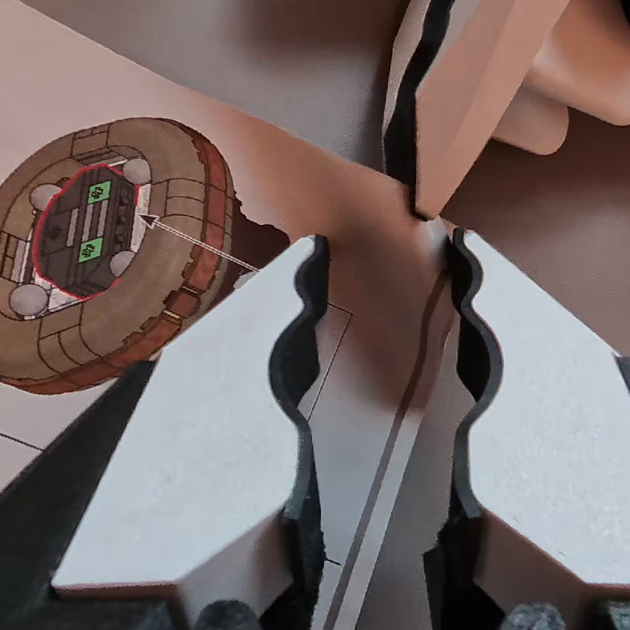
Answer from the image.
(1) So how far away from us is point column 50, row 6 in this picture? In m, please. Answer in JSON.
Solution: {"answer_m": 0.165}
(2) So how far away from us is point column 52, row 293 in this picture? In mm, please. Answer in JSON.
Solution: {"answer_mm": 143}
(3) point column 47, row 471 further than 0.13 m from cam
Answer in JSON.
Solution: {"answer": false}
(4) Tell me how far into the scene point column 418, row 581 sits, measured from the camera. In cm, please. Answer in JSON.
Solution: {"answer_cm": 14.2}
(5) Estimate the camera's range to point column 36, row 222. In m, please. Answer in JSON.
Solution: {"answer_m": 0.147}
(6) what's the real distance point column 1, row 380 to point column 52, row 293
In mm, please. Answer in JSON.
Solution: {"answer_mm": 21}
